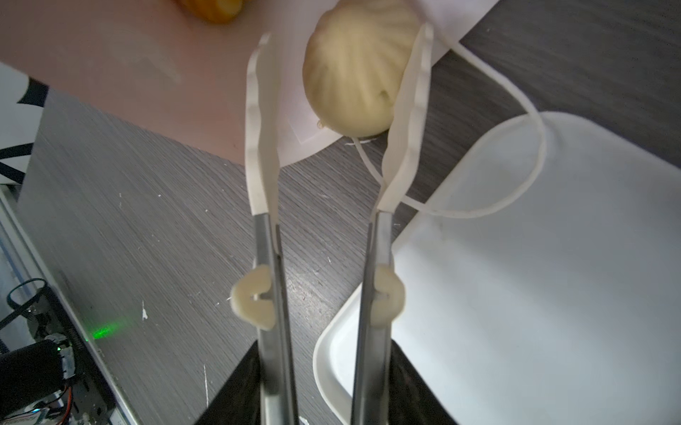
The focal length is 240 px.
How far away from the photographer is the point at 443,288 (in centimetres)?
15.4

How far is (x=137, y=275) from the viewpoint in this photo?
0.892 ft

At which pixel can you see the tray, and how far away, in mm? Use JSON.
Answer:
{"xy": [534, 294], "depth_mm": 136}

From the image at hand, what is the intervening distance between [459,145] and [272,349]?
150 mm

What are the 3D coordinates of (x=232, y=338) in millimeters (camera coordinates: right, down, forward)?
(-86, 108, 222)

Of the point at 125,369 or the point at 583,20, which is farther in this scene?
the point at 125,369

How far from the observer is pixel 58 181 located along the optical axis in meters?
0.333

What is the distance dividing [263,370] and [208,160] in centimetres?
20.5

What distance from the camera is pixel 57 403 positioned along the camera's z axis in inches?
11.86

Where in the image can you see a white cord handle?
(543, 147)

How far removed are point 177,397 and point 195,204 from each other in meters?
0.193

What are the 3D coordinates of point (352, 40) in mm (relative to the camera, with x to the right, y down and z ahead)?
(14, -84, 122)

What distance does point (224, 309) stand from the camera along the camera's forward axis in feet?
0.739

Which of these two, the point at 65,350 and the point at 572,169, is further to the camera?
the point at 65,350

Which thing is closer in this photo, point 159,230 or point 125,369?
point 159,230

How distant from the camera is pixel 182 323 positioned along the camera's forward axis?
246 mm

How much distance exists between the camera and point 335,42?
125mm

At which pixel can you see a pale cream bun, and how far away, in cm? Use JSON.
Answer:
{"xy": [354, 80], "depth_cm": 12.7}

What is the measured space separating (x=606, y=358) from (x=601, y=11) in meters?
0.171

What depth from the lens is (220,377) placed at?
0.228m
